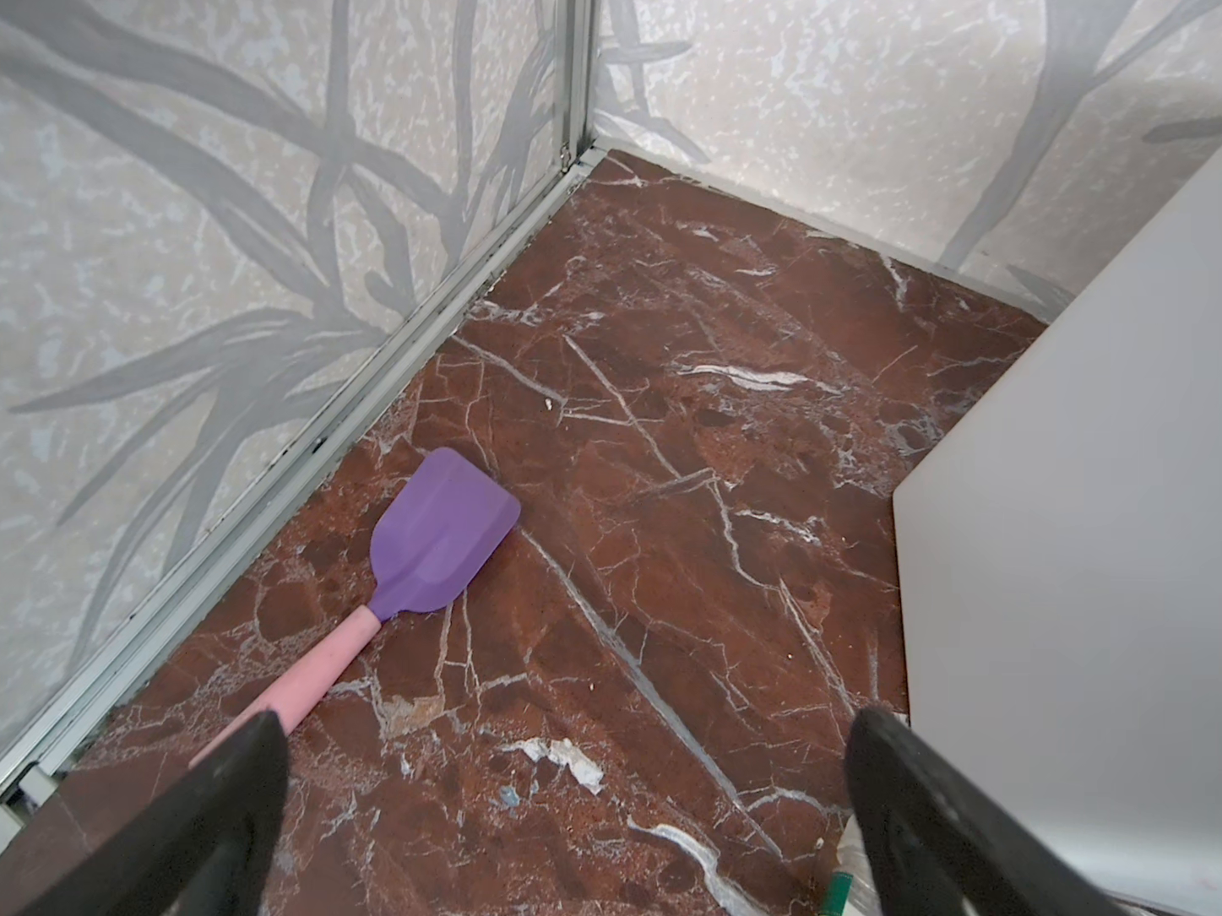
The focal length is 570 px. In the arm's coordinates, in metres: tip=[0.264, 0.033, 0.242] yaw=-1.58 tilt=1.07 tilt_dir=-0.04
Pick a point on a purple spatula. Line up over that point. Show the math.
Purple spatula: at (448, 517)
Spot straight below the gripper: (533, 812)
Offset right in the picture ≈ -0.054 m
Offset up in the picture ≈ 0.140 m
Picture right, in the arm's axes = (cos(yaw), sin(yaw)) = (cos(-1.58), sin(-1.58)) = (-0.009, -1.000)
Picture up, in the arm's axes = (-sin(yaw), cos(yaw)) = (1.000, -0.009)
Move = offset right · picture right + offset up · picture up = -0.054 · (-0.009, -1.000) + 0.140 · (1.000, -0.009) = (0.140, 0.053) m
Goal = tip + move = (0.264, 0.033) + (0.140, 0.053) = (0.404, 0.086) m
Distance to move = √(0.140² + 0.053²) = 0.150 m
Already lined up (within 0.02 m)? 0.150 ≥ 0.02, so no
